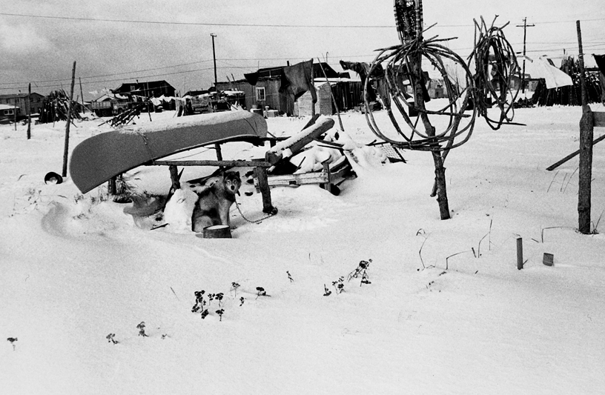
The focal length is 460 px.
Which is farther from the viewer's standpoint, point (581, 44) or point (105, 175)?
point (105, 175)

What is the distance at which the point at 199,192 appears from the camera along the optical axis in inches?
287

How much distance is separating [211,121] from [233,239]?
11.3ft

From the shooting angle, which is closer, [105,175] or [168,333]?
[168,333]

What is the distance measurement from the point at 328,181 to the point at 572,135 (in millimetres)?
6181

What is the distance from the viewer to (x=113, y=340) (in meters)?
3.22

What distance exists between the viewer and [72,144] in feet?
31.2

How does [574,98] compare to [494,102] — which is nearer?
[494,102]

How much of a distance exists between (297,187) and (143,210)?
8.78 feet

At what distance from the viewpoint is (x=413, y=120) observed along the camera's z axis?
14.0 metres

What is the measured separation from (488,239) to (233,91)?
16748 mm

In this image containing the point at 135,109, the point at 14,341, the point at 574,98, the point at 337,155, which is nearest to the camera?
the point at 14,341

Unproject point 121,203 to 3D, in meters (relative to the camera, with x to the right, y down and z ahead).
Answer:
(-2.74, 0.09, 6.98)

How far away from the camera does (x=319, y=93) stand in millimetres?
21539

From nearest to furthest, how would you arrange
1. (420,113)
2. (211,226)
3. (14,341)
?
(14,341)
(420,113)
(211,226)

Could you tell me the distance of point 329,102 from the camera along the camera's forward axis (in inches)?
850

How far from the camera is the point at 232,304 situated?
378 centimetres

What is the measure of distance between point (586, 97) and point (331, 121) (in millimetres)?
4207

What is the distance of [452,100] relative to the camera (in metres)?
4.18

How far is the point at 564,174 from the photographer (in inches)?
269

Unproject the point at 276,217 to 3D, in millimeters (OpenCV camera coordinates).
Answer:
(-389, 302, 6951)

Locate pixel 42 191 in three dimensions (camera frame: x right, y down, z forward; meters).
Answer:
(-3.65, -0.09, 6.47)

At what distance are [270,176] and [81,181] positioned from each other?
321cm
